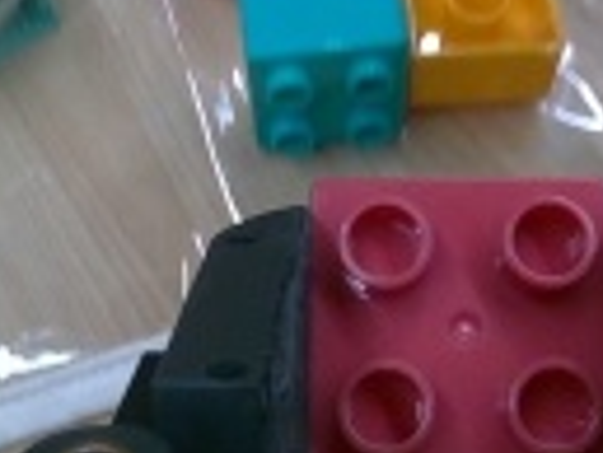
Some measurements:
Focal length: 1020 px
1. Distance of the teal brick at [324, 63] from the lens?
The distance from the camera to the teal brick at [324, 63] is 20 centimetres.
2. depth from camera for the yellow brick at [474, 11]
The camera sees the yellow brick at [474, 11] at a depth of 21 centimetres.
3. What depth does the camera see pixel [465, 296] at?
In camera coordinates, pixel [465, 296] has a depth of 11 centimetres.
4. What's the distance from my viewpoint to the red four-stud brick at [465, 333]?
The camera's distance to the red four-stud brick at [465, 333] comes out to 11 centimetres.
